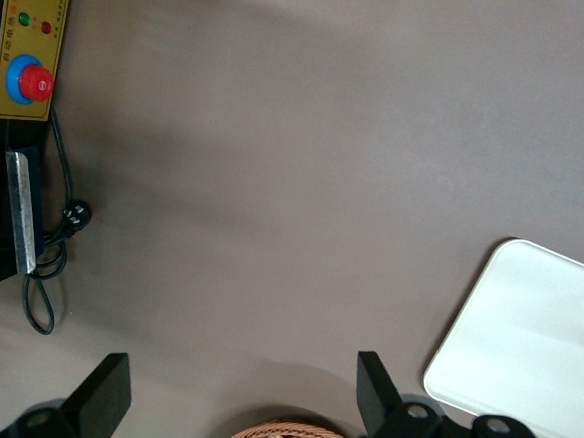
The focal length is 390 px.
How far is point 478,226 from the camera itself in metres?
0.503

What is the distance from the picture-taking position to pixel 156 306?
548 millimetres

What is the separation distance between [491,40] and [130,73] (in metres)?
0.440

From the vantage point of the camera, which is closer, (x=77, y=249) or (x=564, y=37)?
(x=564, y=37)

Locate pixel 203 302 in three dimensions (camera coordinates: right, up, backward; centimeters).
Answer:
(-12.4, -11.6, -54.2)

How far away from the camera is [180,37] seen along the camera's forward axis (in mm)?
476

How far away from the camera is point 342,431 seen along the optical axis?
0.577m

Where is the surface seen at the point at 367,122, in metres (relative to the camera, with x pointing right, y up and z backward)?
(0.094, 0.120, -0.485)

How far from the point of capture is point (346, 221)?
1.675 ft

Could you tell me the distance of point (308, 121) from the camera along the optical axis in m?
0.488

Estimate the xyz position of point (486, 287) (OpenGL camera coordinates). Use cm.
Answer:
(25.7, -9.0, -51.5)

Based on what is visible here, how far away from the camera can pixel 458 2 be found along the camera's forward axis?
0.454 m

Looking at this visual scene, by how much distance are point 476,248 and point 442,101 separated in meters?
0.193

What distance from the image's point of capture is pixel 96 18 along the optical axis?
474mm

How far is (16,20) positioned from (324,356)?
538 mm

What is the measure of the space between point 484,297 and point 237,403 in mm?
380

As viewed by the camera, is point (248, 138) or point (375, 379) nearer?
point (375, 379)

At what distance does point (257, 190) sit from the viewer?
50.7 centimetres

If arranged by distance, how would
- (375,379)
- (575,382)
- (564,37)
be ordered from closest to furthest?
(375,379)
(564,37)
(575,382)

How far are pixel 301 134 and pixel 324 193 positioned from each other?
0.081 m

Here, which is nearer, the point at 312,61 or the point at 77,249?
the point at 312,61

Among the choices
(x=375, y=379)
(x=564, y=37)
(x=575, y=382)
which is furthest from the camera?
(x=575, y=382)

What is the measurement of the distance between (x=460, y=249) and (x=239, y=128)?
0.326 meters
